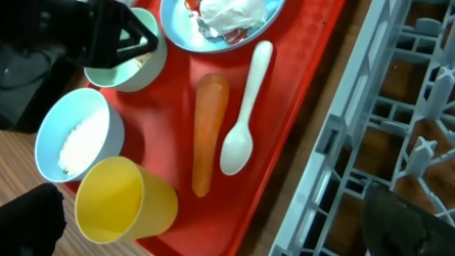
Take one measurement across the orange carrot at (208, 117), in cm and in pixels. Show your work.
Real size ≈ 12.7 cm
Opposite edges: (198, 195), (215, 75)
Size in the image = sqrt((215 - 198)^2 + (195 - 75)^2) = 121 px
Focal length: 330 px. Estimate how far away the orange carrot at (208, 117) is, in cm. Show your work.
Depth = focal length * real size / size in the image = 330 * 12.7 / 121 = 34.6 cm
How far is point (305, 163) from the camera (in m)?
0.320
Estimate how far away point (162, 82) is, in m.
0.437
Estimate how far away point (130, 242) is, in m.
0.362
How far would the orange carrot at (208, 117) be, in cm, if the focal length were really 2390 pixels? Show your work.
Depth = focal length * real size / size in the image = 2390 * 12.7 / 121 = 250.9 cm
